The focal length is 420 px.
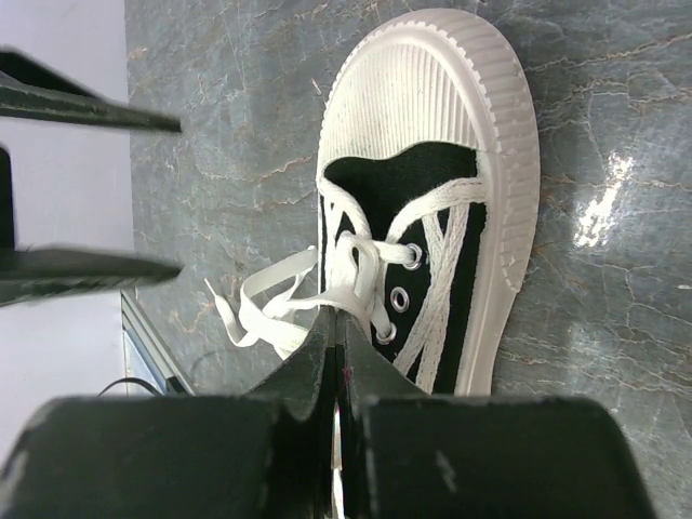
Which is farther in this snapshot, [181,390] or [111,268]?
[181,390]

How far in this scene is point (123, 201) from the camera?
1.905 ft

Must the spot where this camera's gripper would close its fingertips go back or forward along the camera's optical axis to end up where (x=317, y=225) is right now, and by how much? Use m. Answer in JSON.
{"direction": "forward", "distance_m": 0.102}

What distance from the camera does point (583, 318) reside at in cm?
14.5

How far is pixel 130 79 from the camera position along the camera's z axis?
1.532 feet

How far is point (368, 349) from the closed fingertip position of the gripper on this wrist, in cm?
4.5

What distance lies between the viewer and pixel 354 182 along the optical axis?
16.4 centimetres

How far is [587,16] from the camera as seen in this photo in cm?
13.0

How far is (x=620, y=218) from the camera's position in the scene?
132 mm

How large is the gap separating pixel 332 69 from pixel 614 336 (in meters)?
0.18

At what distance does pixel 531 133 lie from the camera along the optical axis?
0.14 metres

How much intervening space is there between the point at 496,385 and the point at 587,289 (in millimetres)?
56

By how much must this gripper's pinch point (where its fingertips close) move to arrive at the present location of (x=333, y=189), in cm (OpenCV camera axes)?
(-0.2, -4.9, 2.2)

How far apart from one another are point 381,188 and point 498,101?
0.05 meters

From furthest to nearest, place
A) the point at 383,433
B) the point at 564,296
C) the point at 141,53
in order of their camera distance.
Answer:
1. the point at 141,53
2. the point at 564,296
3. the point at 383,433

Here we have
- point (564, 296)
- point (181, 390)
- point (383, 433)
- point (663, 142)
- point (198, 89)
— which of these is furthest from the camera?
point (181, 390)

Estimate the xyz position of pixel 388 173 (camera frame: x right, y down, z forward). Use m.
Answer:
(0.016, -0.031, 0.151)

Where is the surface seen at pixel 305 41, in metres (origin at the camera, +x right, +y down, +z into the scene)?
(-0.021, -0.121, 0.233)

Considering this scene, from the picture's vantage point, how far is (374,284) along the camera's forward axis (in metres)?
0.15

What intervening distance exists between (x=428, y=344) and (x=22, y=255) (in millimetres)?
137

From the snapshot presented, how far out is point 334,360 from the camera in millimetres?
98

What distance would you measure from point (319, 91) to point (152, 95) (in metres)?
0.27

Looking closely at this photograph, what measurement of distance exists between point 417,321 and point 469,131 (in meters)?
0.06

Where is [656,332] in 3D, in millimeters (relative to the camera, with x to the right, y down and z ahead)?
(97, 22, 129)

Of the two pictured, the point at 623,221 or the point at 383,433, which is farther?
the point at 623,221

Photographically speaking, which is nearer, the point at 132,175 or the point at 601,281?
the point at 601,281

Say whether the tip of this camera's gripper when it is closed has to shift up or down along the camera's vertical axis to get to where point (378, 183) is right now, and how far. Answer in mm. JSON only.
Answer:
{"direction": "up", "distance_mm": 49}
